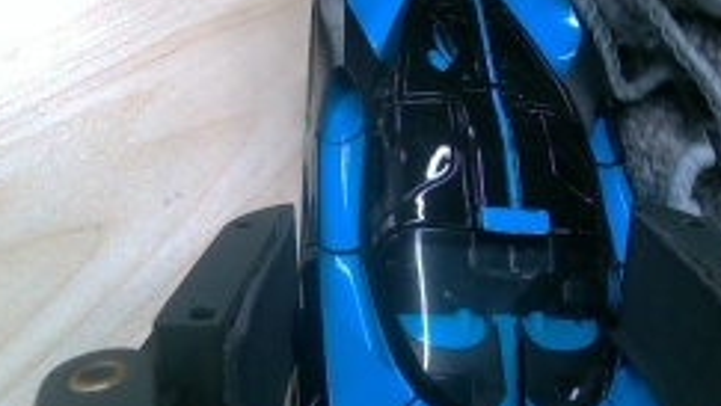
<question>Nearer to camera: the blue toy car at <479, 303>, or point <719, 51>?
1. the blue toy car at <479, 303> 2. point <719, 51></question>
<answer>1. the blue toy car at <479, 303></answer>
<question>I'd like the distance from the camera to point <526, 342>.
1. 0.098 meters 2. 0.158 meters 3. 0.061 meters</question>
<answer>1. 0.098 meters</answer>
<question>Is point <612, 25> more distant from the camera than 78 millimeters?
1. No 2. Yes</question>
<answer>2. Yes</answer>
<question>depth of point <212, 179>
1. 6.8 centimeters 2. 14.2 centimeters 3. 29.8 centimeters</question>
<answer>2. 14.2 centimeters</answer>
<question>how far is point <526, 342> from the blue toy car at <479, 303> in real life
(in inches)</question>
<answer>0.4 inches.</answer>
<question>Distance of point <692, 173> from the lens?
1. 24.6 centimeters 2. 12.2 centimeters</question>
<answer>2. 12.2 centimeters</answer>
